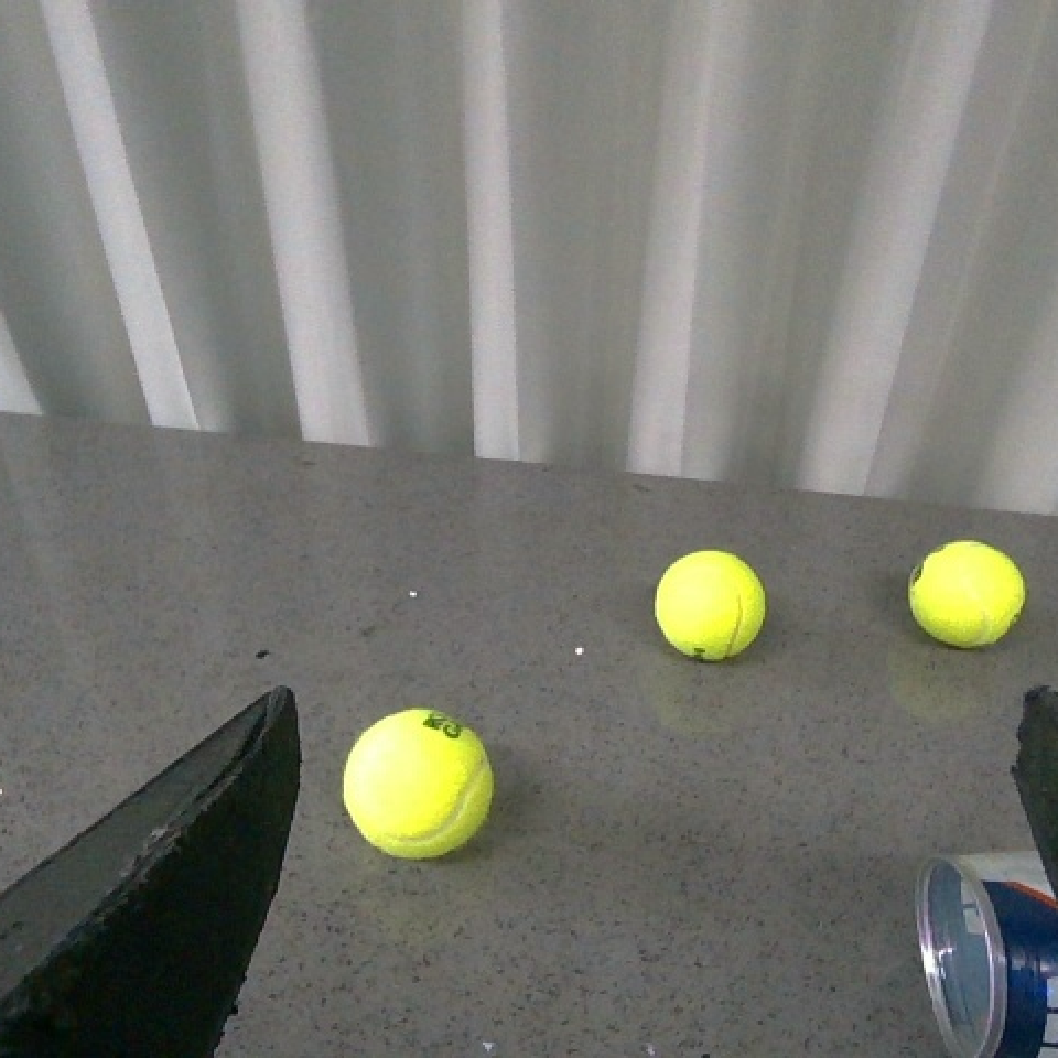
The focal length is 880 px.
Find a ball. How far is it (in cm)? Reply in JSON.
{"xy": [417, 792], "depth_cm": 37.7}
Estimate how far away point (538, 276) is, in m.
0.666
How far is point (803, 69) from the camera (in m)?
0.586
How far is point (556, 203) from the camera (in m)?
0.644
